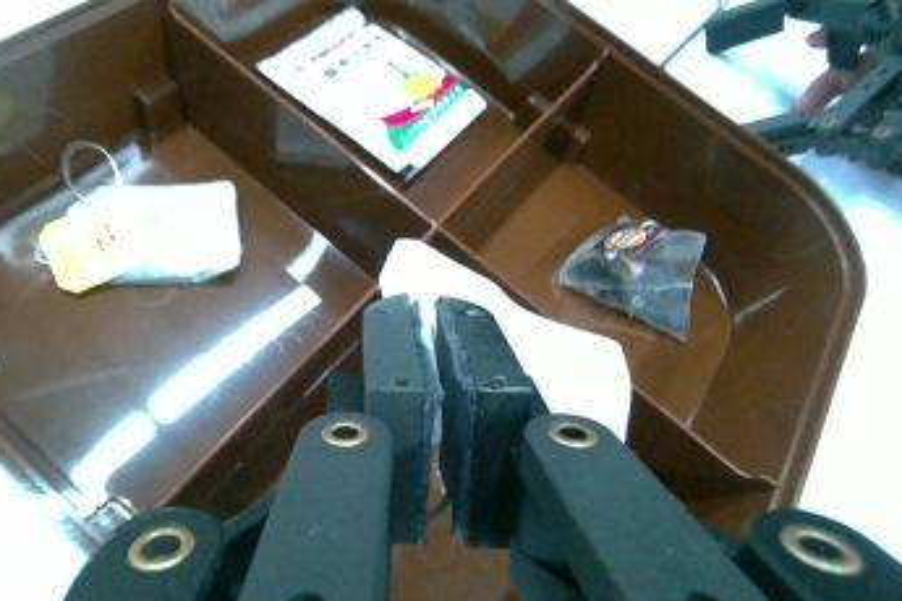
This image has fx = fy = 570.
Making a two-panel strip of the yellow tag at <87, 252> and the packet at <628, 267> arranged as they are in the photo, which panel goes on the left, the yellow tag at <87, 252> or the packet at <628, 267>? Answer: the yellow tag
After a vertical flip of this frame, where would the yellow tag at <87, 252> appear: right or left? Answer: left
